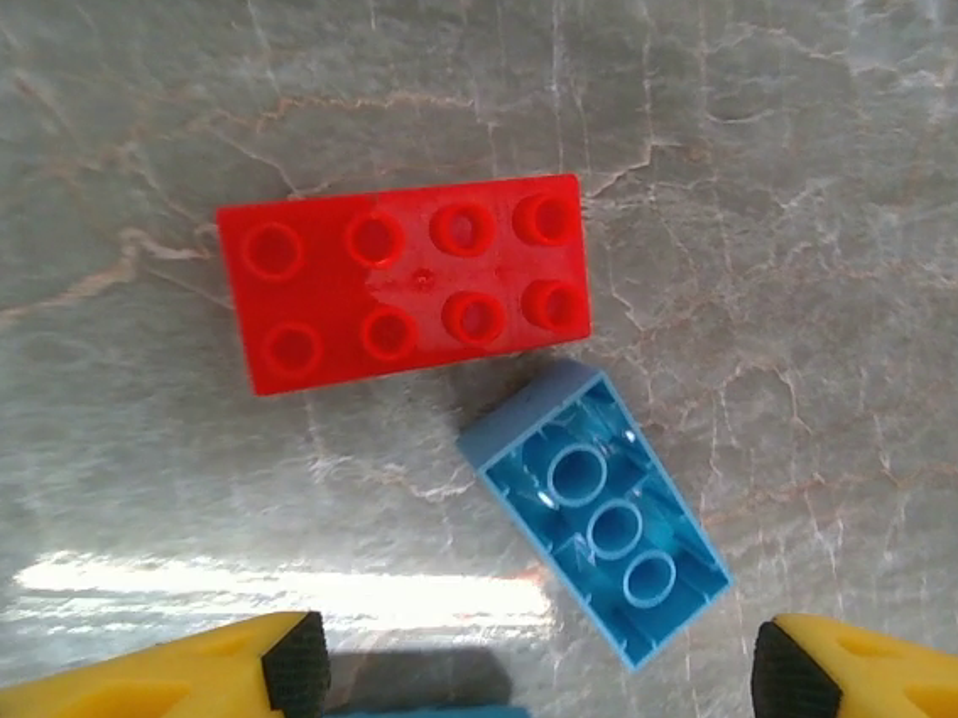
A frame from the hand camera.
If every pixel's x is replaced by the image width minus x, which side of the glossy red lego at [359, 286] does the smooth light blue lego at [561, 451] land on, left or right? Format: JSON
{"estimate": "left"}
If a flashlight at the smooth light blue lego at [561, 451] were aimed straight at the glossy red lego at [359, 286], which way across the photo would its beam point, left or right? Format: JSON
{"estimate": "left"}
